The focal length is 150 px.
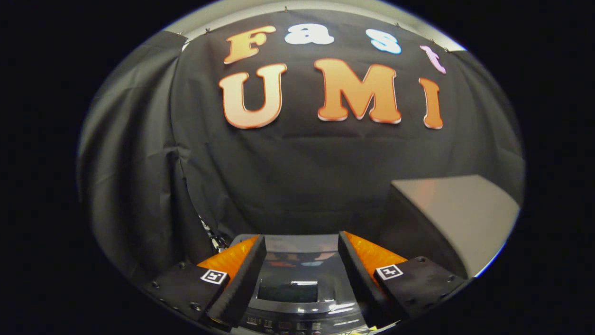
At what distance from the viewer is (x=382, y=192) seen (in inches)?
24.94

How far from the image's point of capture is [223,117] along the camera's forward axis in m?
0.62

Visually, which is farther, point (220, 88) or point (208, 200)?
point (208, 200)

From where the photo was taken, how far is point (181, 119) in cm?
58.8

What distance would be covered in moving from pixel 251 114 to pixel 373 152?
21.74 inches

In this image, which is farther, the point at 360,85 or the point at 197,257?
the point at 197,257

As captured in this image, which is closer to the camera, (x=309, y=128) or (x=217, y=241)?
(x=309, y=128)

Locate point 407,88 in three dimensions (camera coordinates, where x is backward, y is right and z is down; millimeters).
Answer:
(-466, 507, -423)

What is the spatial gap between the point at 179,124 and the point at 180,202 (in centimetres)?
47.4

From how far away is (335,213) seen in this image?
2.279 ft

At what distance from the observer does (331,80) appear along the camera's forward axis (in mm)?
511

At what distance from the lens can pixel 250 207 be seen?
746mm

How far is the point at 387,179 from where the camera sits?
613 mm

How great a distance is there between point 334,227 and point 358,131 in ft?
1.81

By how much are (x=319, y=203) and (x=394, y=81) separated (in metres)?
0.75

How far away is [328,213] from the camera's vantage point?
700 mm

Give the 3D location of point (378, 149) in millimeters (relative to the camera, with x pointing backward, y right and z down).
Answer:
(-583, 345, -91)

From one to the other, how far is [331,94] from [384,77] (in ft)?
0.92

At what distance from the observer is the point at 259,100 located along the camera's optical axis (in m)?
0.57

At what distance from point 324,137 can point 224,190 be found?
59.7cm

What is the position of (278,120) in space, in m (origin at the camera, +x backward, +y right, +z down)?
(-0.597, -0.080, -0.220)
